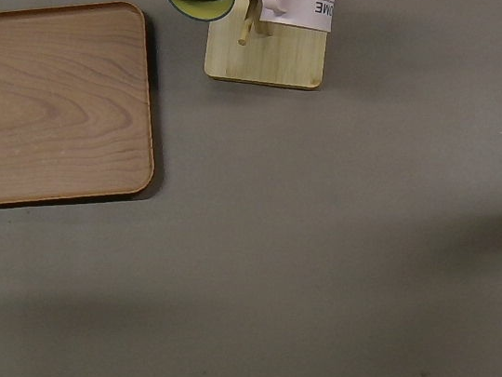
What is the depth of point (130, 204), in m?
0.854
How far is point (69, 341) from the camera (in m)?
0.841
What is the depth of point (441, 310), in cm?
84.8
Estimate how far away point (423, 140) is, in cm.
86.8
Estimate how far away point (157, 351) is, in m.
0.842
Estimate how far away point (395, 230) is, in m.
0.852
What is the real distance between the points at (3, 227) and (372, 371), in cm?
52.6
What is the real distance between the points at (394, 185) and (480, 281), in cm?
17.1
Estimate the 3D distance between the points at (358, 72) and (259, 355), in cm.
40.5
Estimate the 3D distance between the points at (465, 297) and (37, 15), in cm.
69.6
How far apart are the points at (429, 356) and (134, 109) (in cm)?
51.2
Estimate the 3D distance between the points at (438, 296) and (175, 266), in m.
0.352
